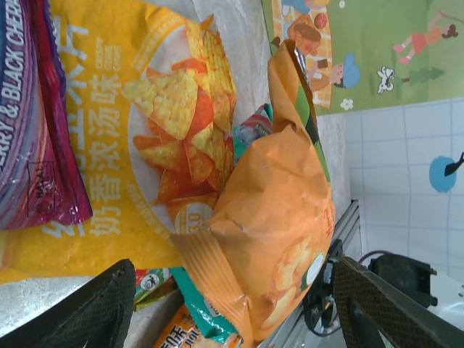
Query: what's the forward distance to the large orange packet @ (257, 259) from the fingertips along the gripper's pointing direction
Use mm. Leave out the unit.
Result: 17
